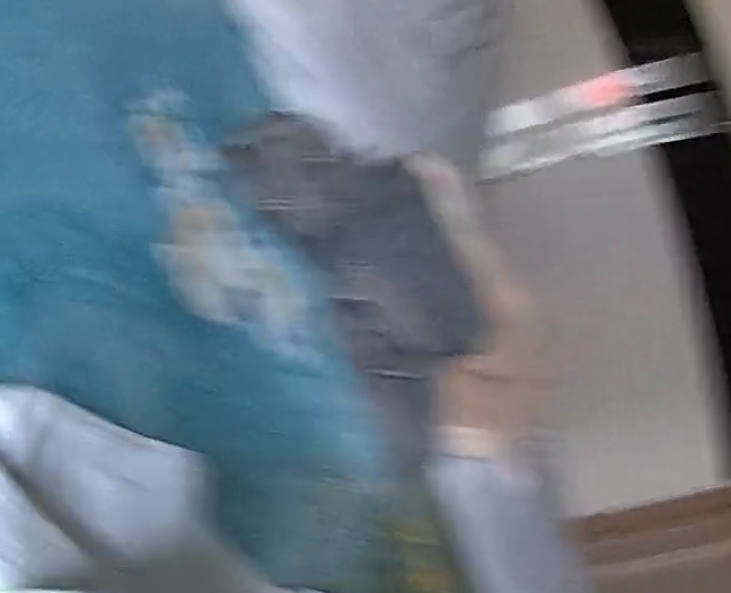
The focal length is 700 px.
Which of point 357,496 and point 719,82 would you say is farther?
point 719,82

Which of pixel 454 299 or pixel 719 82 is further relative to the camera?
pixel 719 82

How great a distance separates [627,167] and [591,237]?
8.57 inches

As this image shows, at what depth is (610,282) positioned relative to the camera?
1.800m

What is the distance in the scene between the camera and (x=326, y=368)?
1.753 feet

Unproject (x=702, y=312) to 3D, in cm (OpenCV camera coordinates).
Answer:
(91.7, -1.6, 175.8)

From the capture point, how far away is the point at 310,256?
585 mm

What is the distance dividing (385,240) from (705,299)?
146.6 cm

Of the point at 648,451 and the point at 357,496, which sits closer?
the point at 357,496

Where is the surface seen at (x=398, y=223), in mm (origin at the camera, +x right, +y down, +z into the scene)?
(29, -63, 596)

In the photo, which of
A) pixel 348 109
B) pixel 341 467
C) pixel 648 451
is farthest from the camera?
pixel 648 451

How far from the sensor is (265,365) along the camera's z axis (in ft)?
1.450

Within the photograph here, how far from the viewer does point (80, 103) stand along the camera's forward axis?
14.25 inches

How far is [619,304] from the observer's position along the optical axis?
180.7 centimetres

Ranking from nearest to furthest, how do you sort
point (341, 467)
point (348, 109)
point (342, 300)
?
point (341, 467) < point (342, 300) < point (348, 109)

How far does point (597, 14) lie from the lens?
1646 mm

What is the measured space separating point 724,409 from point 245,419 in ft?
5.881

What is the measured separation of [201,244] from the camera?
43.0 cm

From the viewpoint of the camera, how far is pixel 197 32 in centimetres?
57.0

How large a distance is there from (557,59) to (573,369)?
840 mm

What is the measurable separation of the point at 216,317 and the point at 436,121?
2.291ft

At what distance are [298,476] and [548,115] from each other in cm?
153.7

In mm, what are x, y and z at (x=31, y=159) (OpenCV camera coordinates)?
(-152, -74, 301)
